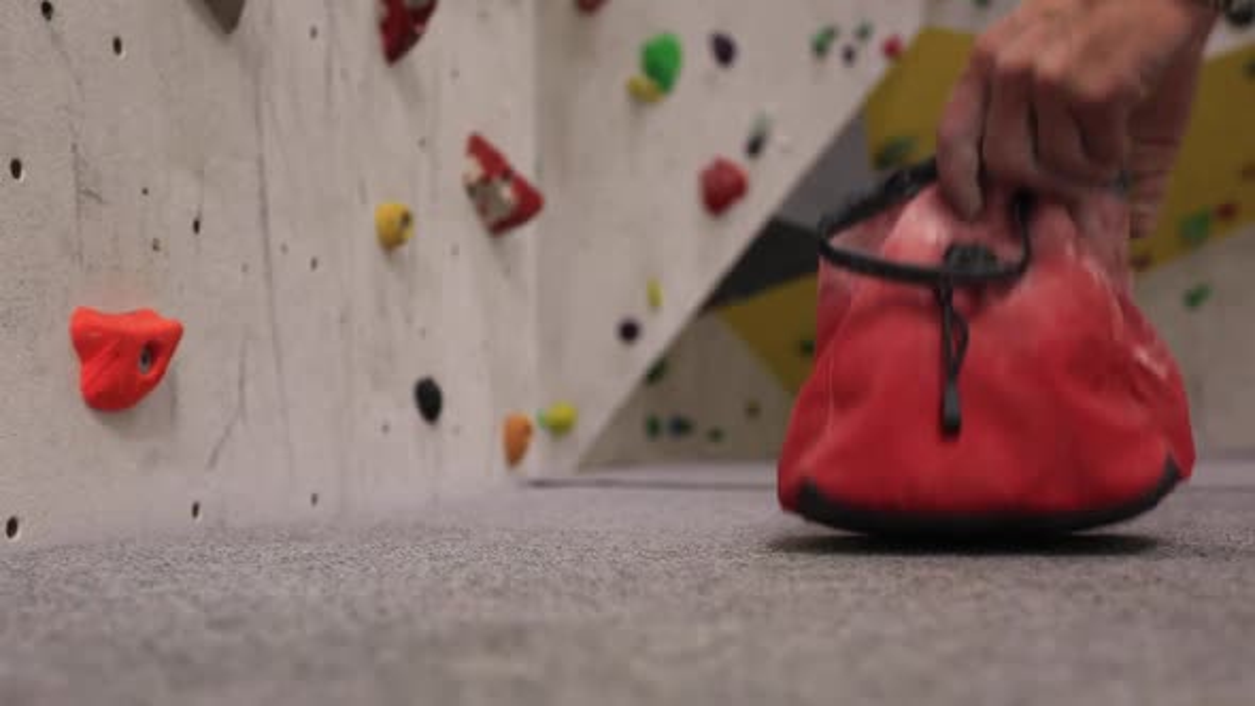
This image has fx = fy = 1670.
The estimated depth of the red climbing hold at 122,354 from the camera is 1.52 metres.
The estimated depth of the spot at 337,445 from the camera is 1.98 metres.
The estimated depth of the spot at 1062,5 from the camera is 1.31 metres.
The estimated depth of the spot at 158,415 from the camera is 1.61 metres.
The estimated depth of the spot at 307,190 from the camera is 1.90 metres.
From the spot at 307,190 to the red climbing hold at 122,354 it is 0.43 metres.
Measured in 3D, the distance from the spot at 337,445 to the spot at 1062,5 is 1.03 metres.
